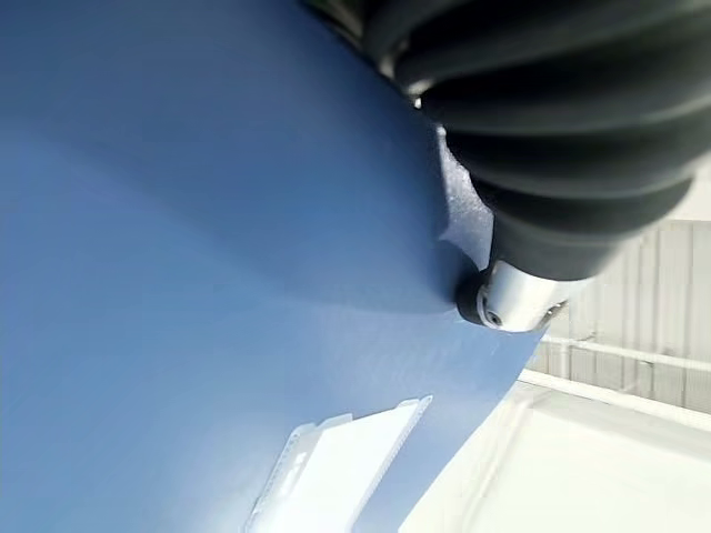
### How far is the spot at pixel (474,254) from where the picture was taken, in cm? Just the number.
10.5

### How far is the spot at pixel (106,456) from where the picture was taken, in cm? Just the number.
6.7

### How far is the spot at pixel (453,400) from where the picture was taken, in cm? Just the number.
15.1

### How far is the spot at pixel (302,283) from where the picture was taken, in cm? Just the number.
7.5

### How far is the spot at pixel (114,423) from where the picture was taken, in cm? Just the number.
6.5

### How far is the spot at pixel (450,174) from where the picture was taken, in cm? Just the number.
8.5

